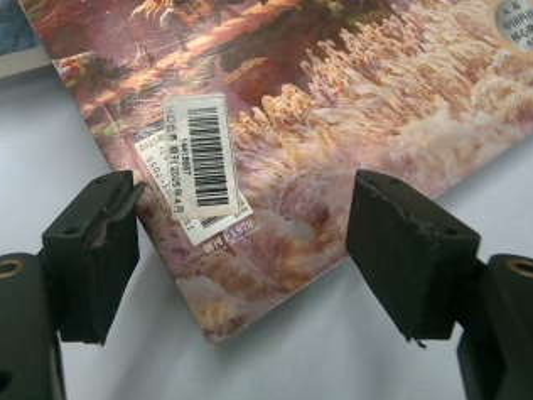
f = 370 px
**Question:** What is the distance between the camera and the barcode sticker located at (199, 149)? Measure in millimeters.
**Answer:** 104 millimeters.

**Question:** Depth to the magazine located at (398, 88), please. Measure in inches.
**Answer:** 4.8 inches.

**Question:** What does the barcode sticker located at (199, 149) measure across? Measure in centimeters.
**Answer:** 1.9 centimeters.

